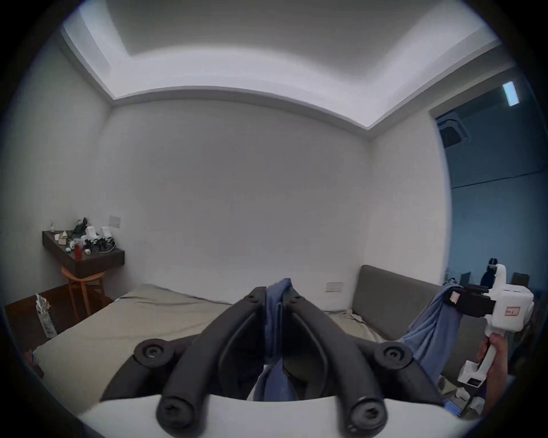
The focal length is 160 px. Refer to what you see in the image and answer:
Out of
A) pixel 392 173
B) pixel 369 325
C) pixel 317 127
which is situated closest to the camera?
pixel 369 325

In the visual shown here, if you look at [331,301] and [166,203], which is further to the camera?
[331,301]

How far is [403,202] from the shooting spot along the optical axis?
106.6 cm

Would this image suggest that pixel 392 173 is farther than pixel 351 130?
No

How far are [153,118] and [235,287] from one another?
6.088ft

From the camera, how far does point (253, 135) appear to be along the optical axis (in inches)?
51.67

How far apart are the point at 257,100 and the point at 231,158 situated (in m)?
0.651

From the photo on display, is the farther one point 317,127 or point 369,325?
point 317,127

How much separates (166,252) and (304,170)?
1388 millimetres

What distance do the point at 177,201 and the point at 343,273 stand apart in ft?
5.300

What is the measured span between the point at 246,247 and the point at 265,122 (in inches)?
44.84

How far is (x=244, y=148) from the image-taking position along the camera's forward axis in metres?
1.296

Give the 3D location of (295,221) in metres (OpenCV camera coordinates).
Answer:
(0.174, 0.017, 1.342)

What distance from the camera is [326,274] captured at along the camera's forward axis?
4.499 ft

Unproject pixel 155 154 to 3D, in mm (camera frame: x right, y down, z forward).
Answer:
(-1091, -599, 1157)

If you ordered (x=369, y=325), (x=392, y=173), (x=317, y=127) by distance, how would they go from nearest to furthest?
(x=369, y=325) → (x=392, y=173) → (x=317, y=127)

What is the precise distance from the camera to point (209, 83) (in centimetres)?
111.1

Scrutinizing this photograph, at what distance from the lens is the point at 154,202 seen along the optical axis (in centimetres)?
115.1

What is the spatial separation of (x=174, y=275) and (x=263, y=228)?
869 mm

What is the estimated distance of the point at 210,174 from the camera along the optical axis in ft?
4.073

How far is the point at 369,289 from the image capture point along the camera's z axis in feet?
3.935

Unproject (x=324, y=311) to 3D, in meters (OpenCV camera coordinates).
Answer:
(0.486, 0.883, 1.350)

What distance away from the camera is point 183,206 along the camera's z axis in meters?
1.198
